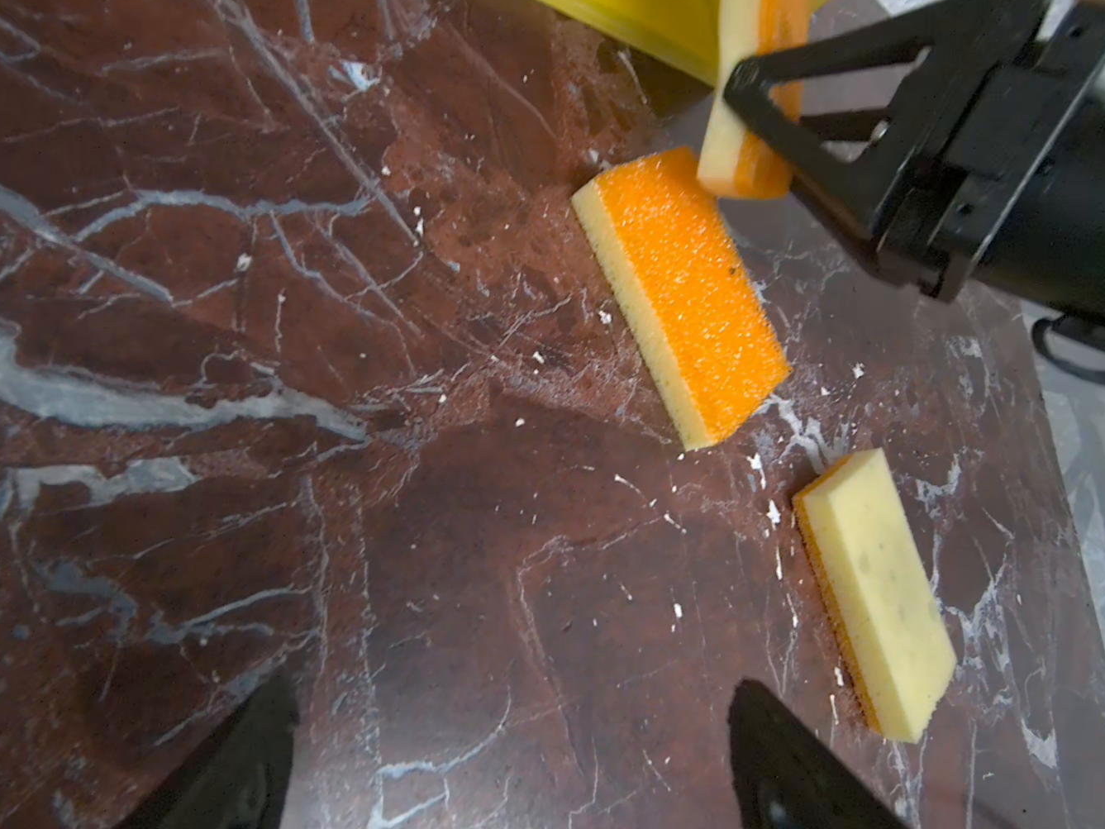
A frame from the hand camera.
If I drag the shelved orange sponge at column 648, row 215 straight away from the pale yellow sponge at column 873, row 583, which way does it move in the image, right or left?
left
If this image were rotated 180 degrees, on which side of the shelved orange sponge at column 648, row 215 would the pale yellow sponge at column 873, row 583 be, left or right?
left
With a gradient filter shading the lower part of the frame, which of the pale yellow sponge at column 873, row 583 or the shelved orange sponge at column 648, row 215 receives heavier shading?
the pale yellow sponge
